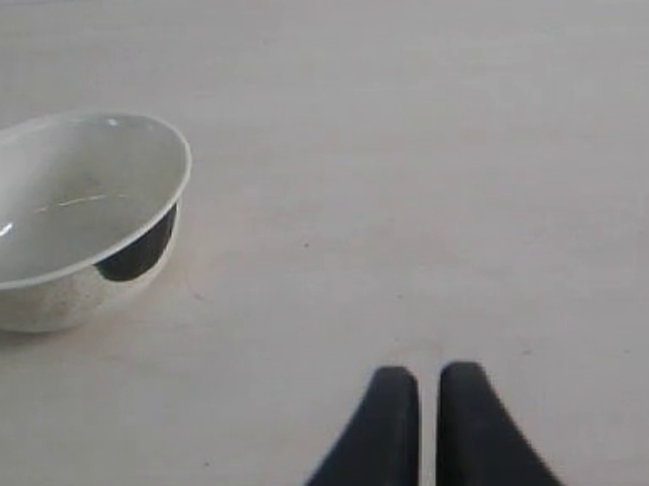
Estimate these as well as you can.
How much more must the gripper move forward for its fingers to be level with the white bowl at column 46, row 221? ~0.284m
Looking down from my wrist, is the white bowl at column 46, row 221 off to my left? yes
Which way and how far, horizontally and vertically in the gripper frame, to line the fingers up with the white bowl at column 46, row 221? 0.186m to the left and 0.080m down
